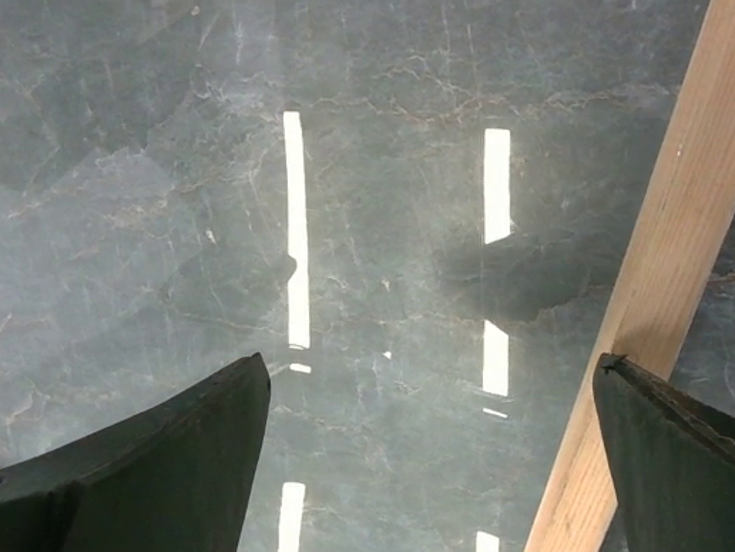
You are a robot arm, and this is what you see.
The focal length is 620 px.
Query: Please tell me the depth of the white strip near 295,151 as seen from the camera.
Result: ~0.198 m
Query: lateral delta fingertips to the white strip near 295,151
Result: 0.044 m to the left
